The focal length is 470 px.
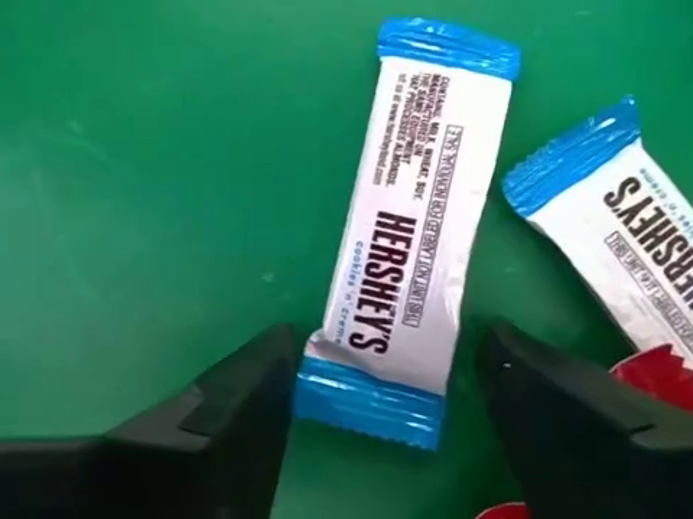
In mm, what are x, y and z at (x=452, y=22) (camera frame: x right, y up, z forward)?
(27, 60, 119)

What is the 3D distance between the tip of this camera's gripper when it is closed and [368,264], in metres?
0.019

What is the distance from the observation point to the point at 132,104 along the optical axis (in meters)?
0.123

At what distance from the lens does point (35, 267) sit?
122mm

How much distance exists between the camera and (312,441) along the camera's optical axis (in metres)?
0.114

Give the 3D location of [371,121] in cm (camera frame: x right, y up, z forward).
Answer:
(0.6, 3.3, 11.2)

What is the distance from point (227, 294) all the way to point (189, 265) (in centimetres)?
1.2

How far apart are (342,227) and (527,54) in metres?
0.064

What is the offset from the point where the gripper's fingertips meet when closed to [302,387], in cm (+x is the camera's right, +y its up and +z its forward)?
(-2.2, -1.1, 0.0)

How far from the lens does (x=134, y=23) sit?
0.410 feet

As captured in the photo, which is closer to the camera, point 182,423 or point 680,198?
point 182,423

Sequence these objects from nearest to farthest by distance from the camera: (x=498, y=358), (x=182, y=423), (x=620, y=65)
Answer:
(x=182, y=423), (x=498, y=358), (x=620, y=65)

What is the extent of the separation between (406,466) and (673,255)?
77 millimetres

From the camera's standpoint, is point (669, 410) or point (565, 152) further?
point (565, 152)

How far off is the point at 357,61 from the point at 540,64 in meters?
0.046

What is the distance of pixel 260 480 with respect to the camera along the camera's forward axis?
75 mm

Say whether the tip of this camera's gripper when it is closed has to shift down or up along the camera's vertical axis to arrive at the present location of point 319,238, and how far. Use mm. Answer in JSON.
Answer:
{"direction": "up", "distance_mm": 24}

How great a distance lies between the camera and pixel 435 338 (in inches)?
4.14

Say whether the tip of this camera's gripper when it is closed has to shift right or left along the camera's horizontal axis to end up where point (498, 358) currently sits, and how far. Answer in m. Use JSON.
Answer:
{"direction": "right", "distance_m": 0.019}

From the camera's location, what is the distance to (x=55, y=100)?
125 mm

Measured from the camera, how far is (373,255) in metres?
0.109

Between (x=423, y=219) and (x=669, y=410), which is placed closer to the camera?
(x=669, y=410)

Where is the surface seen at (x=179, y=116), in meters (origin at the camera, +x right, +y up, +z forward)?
(-0.043, 0.037, 0.122)

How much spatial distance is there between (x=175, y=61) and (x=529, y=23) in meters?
0.092

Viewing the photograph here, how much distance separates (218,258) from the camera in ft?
0.389

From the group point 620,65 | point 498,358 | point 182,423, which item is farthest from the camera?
point 620,65
